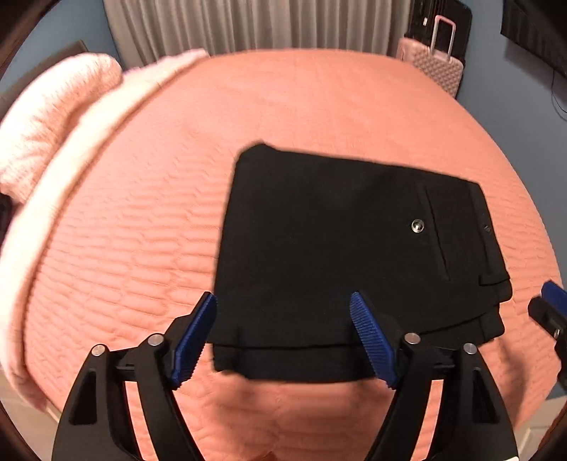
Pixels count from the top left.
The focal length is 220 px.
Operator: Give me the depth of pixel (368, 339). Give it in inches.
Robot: 3 in
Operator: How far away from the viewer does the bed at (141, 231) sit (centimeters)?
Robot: 18 cm
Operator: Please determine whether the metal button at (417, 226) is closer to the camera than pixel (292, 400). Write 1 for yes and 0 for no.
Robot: 0
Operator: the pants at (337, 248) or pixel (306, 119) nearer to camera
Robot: the pants at (337, 248)
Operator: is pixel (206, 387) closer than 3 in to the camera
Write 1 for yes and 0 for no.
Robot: 0
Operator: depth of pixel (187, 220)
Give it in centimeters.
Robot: 19 cm
